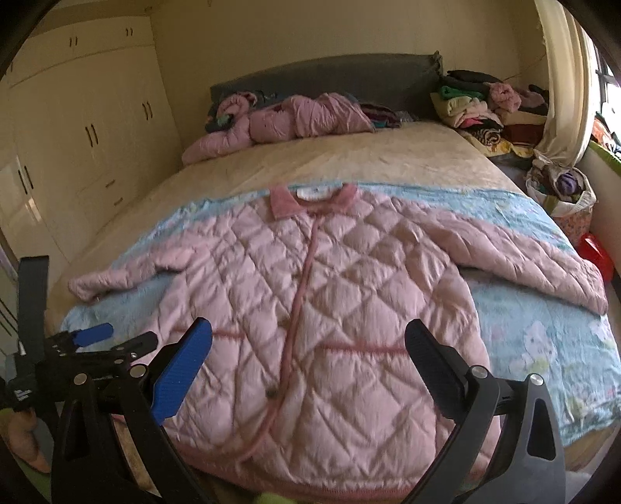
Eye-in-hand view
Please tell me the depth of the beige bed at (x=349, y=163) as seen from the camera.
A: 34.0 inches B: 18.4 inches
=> A
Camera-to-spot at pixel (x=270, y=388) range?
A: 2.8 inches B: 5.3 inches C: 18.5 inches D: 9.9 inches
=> D
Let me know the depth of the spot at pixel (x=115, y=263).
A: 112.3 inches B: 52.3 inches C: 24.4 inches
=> C
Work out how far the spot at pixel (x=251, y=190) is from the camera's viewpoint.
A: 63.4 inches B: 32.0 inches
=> B
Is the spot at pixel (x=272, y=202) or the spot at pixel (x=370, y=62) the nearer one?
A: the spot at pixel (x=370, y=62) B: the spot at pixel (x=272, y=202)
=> B
